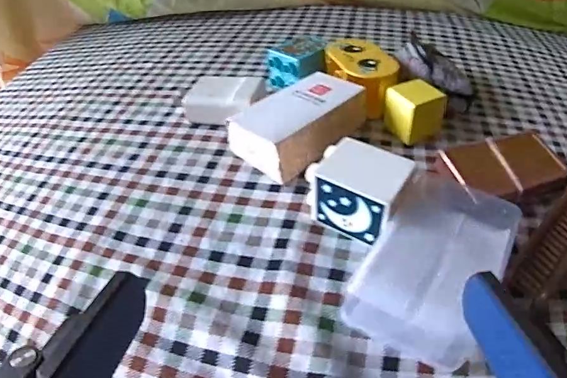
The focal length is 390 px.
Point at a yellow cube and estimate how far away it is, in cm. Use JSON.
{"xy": [415, 111], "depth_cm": 21.6}
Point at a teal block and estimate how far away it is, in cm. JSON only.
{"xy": [292, 60], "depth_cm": 26.1}
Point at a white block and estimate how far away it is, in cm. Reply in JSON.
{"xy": [220, 99], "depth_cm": 24.1}
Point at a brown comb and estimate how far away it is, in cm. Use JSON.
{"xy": [557, 233], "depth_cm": 15.6}
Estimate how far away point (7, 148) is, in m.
0.246
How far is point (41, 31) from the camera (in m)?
0.463
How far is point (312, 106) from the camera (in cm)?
21.8
